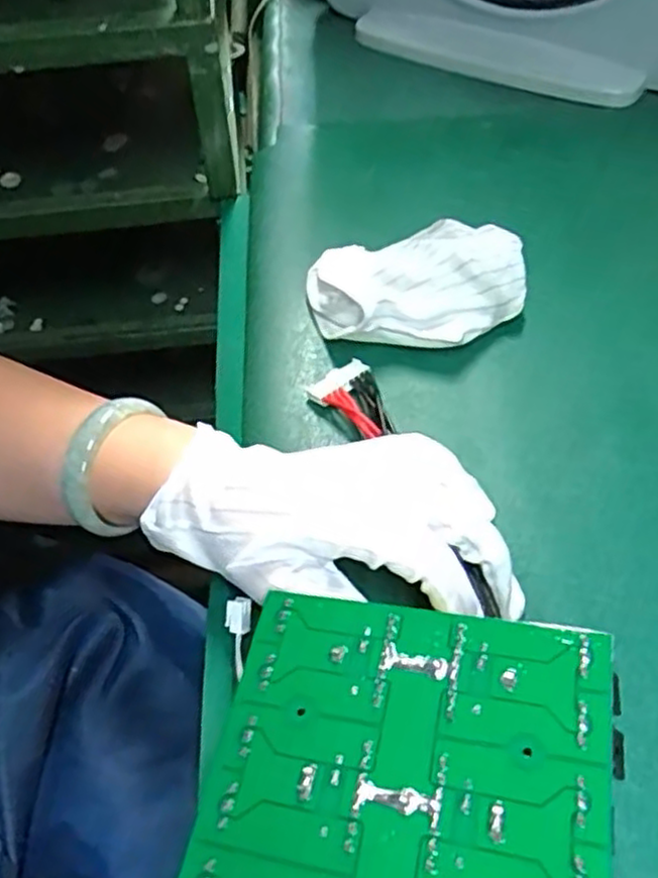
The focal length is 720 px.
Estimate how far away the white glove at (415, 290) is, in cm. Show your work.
Edge pixels: (313, 320), (525, 264)
Actual size ≈ 13.2 cm
Apparent size = √((525 − 313)² + (320 − 264)²) = 219 px
Depth = focal length × actual size / apparent size = 720 × 13.2 / 219 = 43.4 cm
